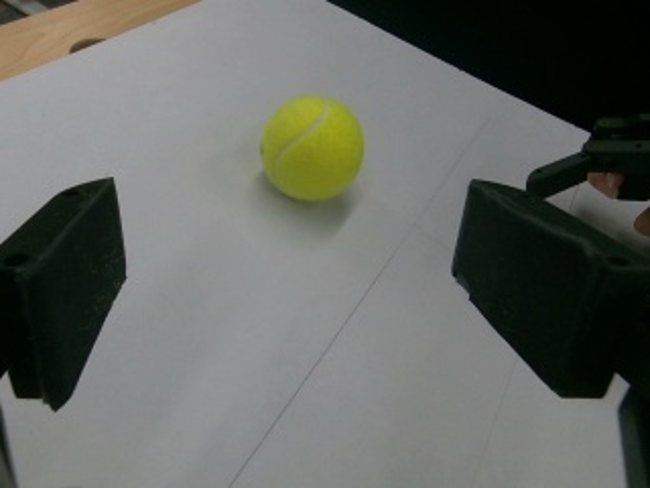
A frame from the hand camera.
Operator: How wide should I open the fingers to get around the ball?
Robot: 6.3 cm
